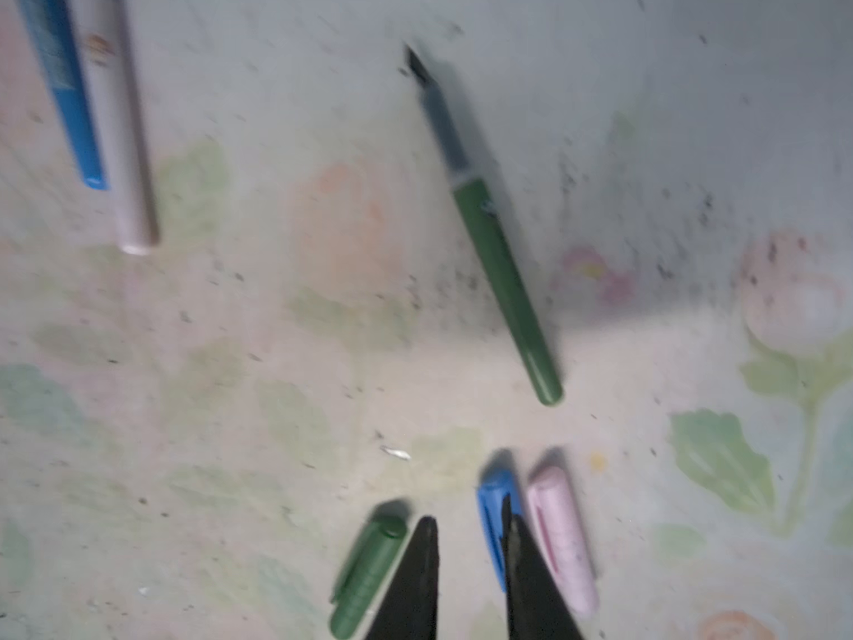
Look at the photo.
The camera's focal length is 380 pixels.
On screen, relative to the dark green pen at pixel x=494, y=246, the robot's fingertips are lower.
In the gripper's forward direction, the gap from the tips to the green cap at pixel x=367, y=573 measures 3.5 cm.
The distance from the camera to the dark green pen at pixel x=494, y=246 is 12.9 cm.
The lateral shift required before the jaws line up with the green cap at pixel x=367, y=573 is 4.0 cm to the left.
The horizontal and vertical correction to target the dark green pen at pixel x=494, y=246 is 1.2 cm to the right and 5.0 cm up.
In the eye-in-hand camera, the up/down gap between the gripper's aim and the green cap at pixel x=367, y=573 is 7.2 cm down.
